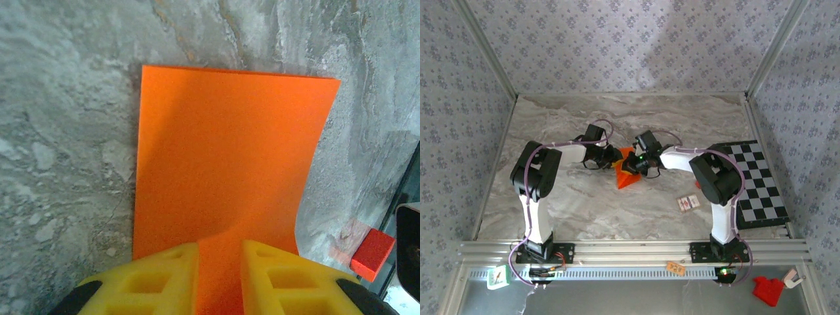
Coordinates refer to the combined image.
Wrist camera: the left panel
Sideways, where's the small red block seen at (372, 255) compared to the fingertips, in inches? 8.0in to the right
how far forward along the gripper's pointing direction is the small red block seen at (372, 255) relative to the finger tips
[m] 0.176m
